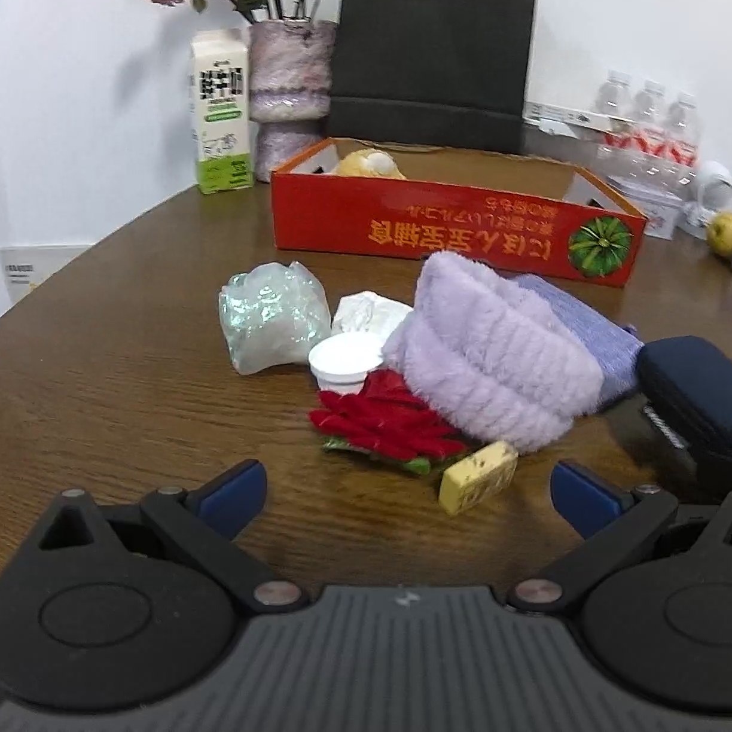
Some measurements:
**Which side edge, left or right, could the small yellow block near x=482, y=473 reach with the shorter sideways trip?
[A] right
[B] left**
A

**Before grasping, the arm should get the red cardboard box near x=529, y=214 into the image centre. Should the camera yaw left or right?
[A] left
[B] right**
B

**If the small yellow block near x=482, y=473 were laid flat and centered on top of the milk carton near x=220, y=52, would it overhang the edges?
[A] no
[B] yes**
A

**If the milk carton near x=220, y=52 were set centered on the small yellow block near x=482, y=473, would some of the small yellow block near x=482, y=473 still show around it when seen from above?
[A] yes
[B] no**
B

